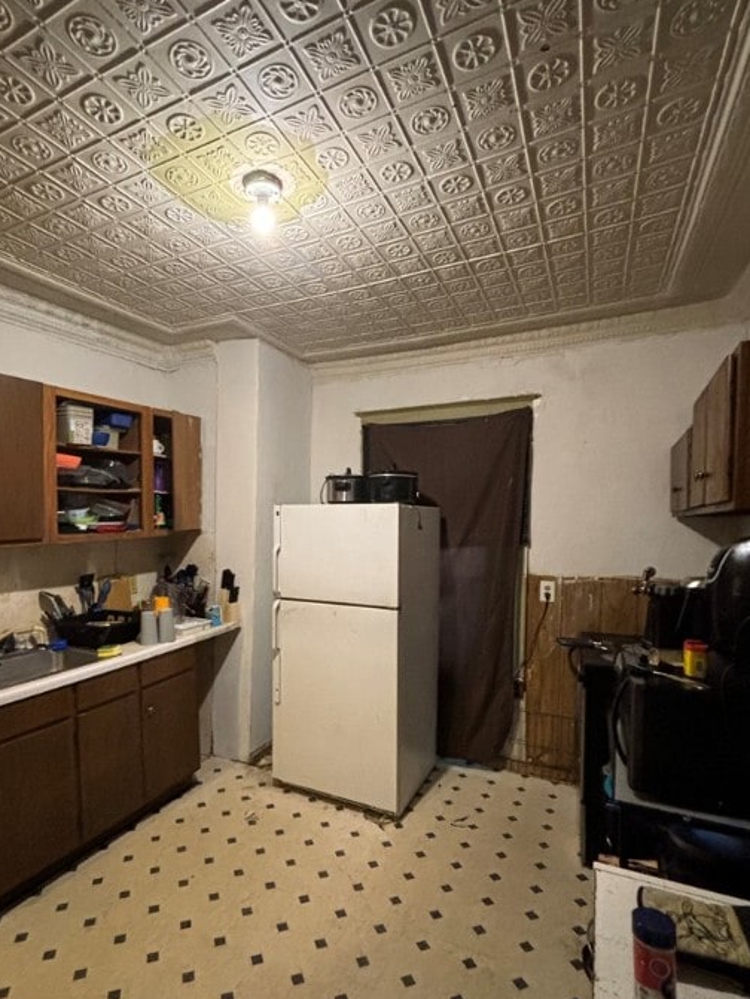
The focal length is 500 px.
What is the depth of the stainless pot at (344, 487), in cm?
274.4
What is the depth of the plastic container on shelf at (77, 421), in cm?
247.1
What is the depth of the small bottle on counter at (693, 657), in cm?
144.2
